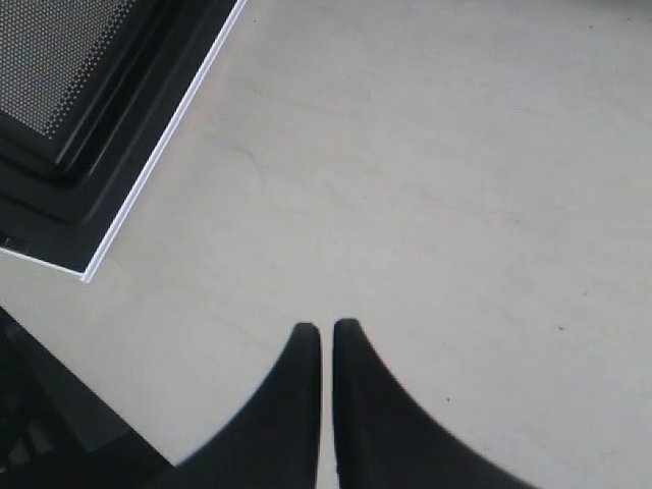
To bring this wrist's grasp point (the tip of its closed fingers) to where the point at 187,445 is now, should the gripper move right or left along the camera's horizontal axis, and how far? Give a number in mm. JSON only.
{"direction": "left", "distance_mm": 84}

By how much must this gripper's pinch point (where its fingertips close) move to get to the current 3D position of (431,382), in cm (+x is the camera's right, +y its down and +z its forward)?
(5.8, 5.5, 15.9)

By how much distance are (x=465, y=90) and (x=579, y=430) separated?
0.698ft

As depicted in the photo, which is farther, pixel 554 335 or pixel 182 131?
pixel 182 131

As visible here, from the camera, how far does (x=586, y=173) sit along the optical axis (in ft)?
0.970

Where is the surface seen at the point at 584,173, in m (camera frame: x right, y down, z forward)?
(0.152, -0.029, 0.296)

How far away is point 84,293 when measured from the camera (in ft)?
1.209

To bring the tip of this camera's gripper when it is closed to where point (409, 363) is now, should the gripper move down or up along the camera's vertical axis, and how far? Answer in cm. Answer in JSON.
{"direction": "down", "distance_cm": 4.6}

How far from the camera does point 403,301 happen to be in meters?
0.299

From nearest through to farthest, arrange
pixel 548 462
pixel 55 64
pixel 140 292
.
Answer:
pixel 548 462
pixel 55 64
pixel 140 292

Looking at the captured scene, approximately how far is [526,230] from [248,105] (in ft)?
0.721

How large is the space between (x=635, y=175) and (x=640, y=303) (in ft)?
0.240

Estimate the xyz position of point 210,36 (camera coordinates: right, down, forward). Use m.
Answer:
(-0.088, -0.145, 0.391)

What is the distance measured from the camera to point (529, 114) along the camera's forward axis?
12.54 inches

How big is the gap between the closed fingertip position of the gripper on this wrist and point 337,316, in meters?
0.189

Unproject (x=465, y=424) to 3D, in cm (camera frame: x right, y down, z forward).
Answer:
(7.4, 10.7, 26.8)

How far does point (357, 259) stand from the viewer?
317mm

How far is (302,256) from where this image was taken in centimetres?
32.9

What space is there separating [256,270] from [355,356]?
243 millimetres

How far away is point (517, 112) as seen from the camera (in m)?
0.321

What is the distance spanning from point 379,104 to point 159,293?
0.202 m

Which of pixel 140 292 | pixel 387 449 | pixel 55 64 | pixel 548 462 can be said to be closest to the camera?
pixel 387 449

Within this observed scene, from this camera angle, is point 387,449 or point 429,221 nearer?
point 387,449

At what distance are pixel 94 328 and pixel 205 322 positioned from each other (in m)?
0.087

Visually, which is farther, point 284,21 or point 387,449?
point 284,21

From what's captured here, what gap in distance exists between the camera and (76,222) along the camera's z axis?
0.335 m

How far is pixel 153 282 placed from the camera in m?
0.354
